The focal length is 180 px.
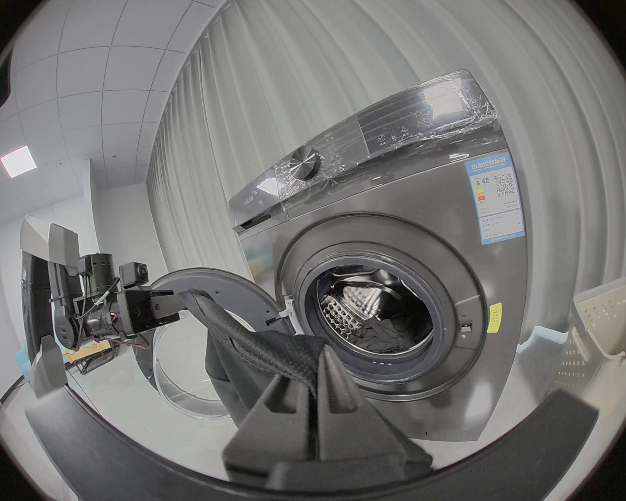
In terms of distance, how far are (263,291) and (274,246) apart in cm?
12.2

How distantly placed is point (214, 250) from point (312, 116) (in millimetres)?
1316

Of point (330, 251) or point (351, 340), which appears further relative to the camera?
point (351, 340)

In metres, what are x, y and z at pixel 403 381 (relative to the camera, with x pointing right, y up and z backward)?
(0.207, -0.299, -0.324)

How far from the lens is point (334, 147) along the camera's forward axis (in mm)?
267

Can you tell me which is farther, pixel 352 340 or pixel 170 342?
pixel 352 340

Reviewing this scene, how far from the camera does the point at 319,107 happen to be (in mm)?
672

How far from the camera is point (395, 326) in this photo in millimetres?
495

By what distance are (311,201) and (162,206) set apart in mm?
3169

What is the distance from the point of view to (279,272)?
0.444 meters

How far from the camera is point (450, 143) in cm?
17.6

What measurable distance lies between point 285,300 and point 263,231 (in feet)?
0.627

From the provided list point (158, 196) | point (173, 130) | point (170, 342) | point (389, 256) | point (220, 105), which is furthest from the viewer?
point (158, 196)

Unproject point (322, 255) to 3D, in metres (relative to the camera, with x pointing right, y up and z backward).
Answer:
(0.019, -0.010, -0.360)

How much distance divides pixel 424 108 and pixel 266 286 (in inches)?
20.25

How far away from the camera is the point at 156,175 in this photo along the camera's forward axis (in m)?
2.265

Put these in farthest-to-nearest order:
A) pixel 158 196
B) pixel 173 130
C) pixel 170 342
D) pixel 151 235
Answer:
pixel 151 235 > pixel 158 196 > pixel 173 130 > pixel 170 342

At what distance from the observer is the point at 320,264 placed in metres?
0.361

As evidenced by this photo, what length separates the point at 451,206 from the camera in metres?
0.202

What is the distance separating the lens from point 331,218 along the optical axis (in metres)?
0.315

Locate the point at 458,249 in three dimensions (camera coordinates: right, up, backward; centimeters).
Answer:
(20.7, 0.0, -21.3)

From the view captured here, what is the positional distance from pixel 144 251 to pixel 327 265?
431.3 cm

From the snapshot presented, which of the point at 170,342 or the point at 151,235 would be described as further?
the point at 151,235
